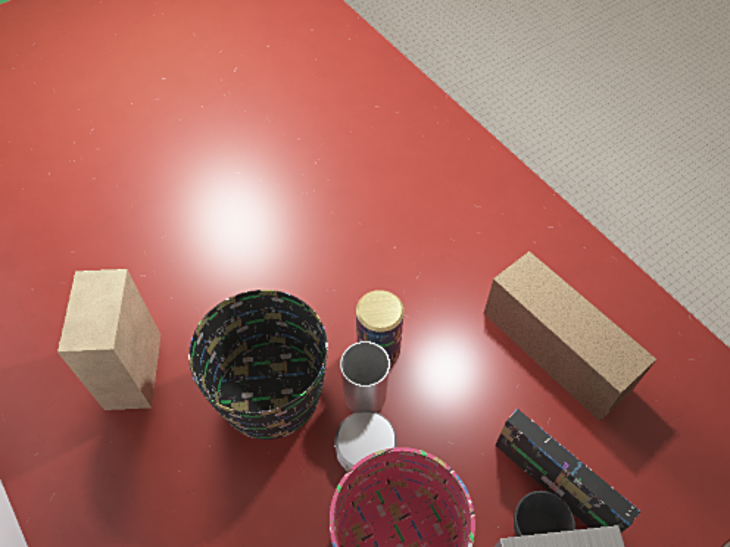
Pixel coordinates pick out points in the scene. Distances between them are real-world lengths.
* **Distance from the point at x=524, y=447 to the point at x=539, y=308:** 19.7 cm
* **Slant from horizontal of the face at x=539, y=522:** 0 deg
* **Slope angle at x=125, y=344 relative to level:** 90 deg
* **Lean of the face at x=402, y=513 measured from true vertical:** 90 deg
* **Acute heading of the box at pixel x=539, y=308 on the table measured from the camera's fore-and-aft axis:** 40 deg
